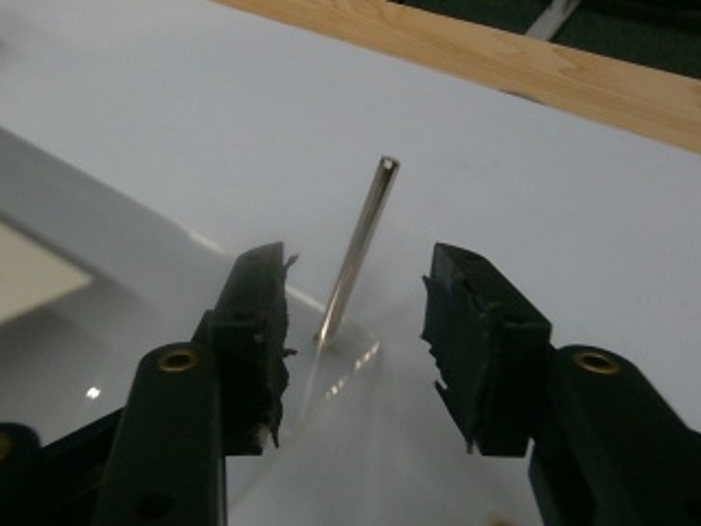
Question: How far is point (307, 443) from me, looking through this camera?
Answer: 154 millimetres.

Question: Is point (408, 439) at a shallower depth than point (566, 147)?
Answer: Yep.

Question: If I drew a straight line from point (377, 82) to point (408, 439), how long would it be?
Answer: 192 millimetres.

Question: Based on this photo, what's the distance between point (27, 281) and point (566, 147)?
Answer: 249 millimetres.

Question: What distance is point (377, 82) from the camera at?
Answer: 265 millimetres.

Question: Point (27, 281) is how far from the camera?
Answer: 187 millimetres.

